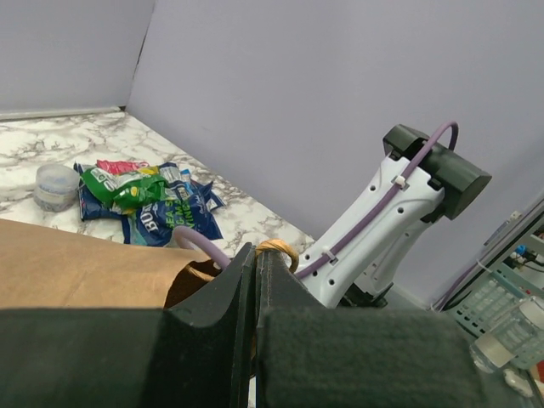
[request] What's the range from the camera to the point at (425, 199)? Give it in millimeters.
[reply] 307
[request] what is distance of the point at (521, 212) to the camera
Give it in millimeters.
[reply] 716
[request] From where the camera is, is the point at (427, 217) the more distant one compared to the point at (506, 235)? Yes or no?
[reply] no
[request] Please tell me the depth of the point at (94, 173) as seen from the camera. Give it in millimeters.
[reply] 561
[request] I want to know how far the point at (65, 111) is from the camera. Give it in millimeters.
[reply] 786
